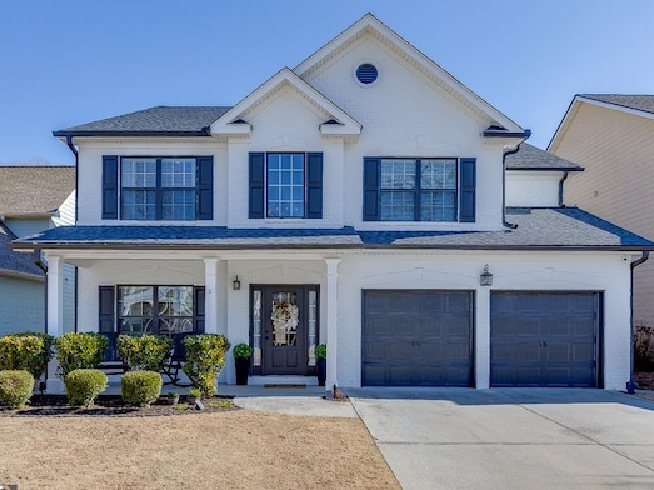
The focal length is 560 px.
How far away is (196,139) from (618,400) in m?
10.3

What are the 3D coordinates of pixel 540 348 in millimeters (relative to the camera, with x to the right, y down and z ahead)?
(4675, 2254, 12236)

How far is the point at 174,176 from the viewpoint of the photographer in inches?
510

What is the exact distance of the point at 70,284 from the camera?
740 inches

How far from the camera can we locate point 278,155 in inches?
498

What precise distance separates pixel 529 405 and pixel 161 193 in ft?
29.3

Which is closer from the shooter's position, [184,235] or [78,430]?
[78,430]

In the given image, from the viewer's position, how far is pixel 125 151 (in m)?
12.9

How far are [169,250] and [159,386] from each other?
9.42 feet

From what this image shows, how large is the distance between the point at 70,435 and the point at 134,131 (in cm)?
713

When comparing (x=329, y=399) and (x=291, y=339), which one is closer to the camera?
(x=329, y=399)

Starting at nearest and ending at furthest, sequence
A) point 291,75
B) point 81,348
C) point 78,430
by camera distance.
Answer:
point 78,430 → point 81,348 → point 291,75

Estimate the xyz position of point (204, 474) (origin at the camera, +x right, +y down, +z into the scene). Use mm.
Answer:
(-1335, 2502, 6178)

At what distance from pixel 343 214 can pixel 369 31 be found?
4.27 meters

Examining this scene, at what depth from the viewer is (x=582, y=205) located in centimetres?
2048

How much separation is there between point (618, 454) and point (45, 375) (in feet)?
32.3

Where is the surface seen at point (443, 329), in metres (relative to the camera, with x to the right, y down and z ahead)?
(2.55, 1.85, 12.29)

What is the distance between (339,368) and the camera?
12.1 metres

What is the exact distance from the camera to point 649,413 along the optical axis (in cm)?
976

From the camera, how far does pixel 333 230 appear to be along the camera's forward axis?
1227cm

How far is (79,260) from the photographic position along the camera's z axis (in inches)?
484

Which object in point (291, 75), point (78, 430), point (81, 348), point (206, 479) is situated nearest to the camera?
point (206, 479)

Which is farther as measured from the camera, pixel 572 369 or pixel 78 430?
pixel 572 369
